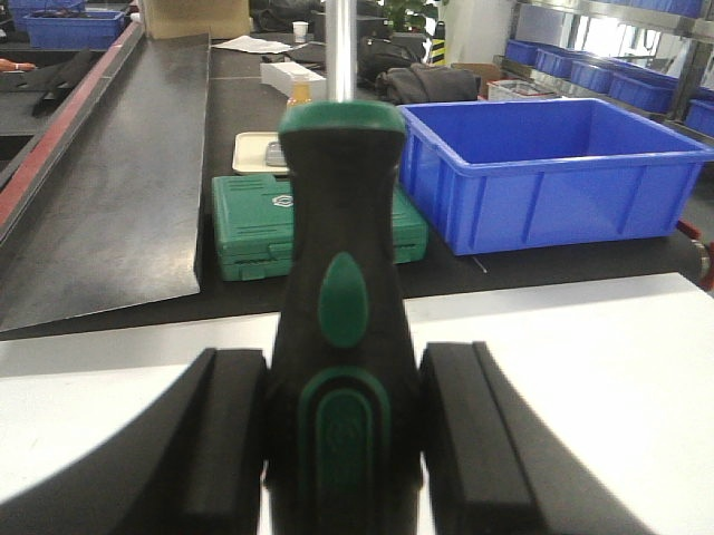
**Question:** Pick the farther one: the spot at pixel (27,79) or the spot at pixel (233,301).
**Answer:** spot at pixel (27,79)

**Question:** How far away does the spot at pixel (601,512) sit from the point where this was shot (m)? Leave out the unit.
**Answer:** 0.068

**Question:** Find the distance between the spot at pixel (373,453) and the spot at pixel (233,301). I need it in m. Leave out the unit.
**Answer:** 0.774

**Question:** Let me know the depth of the spot at pixel (42,336). I need it in m. Leave out the unit.
**Answer:** 0.795

